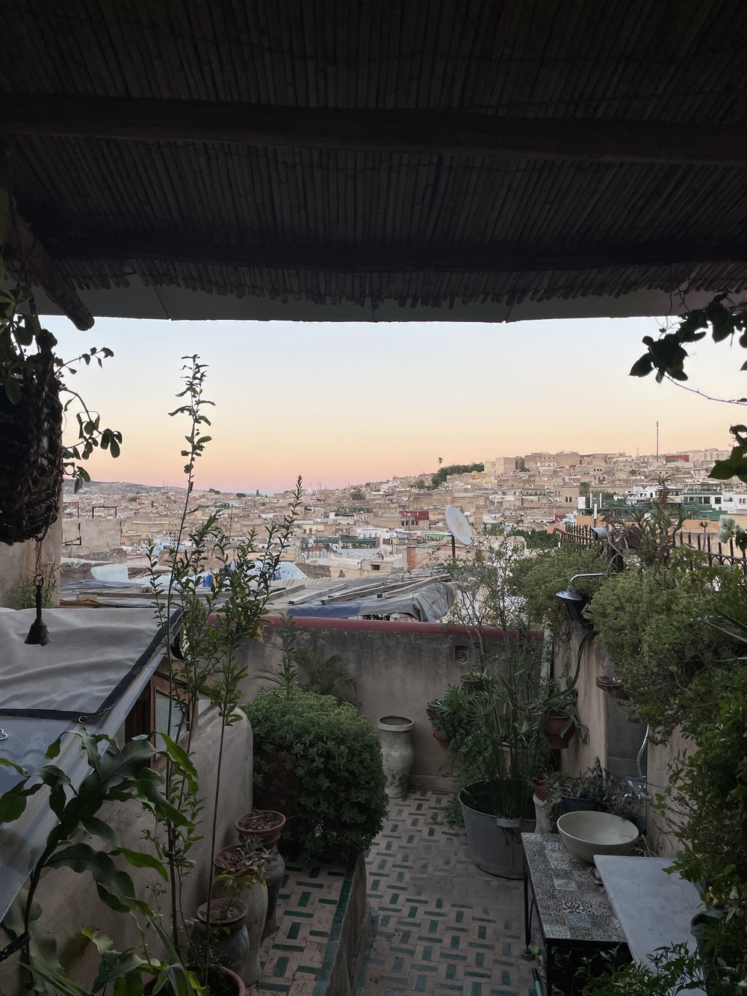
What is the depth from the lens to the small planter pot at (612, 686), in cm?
350.0
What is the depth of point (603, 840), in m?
3.199
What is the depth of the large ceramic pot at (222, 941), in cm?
286.7
